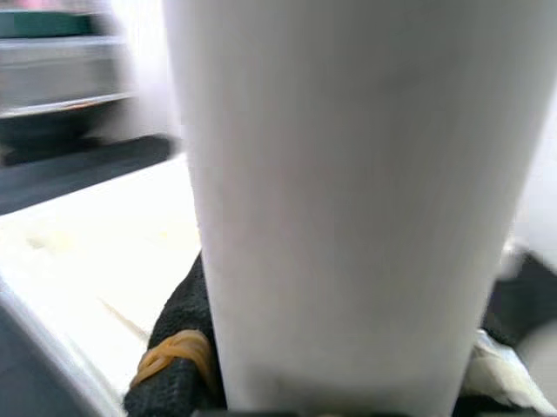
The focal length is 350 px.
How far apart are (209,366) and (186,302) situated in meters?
0.013

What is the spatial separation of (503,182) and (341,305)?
29 mm

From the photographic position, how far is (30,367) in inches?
9.73

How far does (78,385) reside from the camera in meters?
0.235

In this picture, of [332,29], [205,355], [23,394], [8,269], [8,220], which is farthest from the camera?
[8,220]

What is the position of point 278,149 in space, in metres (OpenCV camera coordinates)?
(0.000, -0.007, 0.046)

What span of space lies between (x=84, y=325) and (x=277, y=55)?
0.901ft

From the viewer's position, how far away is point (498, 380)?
6.1cm

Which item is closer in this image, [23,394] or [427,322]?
[427,322]

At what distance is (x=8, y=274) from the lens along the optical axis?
0.291 m

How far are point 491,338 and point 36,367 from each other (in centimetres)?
29.2

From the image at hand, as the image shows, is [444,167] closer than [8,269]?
Yes

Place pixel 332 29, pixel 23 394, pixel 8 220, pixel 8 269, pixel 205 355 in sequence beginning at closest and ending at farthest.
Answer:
pixel 332 29
pixel 205 355
pixel 23 394
pixel 8 269
pixel 8 220

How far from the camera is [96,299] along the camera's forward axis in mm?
272

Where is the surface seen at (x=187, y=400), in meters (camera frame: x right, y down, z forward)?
(-0.016, 0.035, 0.062)

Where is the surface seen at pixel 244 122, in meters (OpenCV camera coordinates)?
(-0.005, -0.011, 0.046)

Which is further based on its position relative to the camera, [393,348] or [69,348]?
[69,348]

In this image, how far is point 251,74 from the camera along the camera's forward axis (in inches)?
1.71

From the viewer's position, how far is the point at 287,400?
0.062 m

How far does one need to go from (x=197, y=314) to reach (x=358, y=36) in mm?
54

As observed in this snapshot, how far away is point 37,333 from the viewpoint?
0.265m

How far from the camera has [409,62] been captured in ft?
0.134
